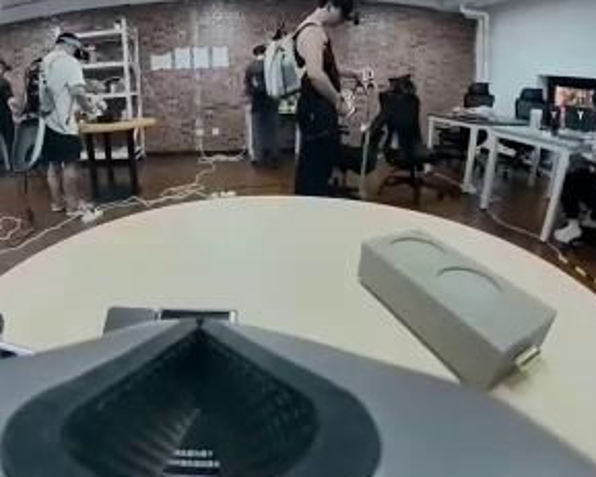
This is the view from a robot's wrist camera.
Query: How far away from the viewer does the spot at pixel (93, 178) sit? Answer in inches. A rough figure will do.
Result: That's 101 in.
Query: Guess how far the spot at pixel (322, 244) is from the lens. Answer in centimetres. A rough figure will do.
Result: Looks like 63 cm.
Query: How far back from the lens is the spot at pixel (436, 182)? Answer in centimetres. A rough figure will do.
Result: The depth is 347 cm.
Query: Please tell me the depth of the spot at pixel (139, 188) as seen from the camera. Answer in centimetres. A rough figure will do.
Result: That's 297 cm.
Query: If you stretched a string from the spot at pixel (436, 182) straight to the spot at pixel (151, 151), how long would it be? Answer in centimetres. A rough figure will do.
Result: ~394 cm
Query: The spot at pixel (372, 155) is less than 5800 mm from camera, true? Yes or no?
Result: Yes.
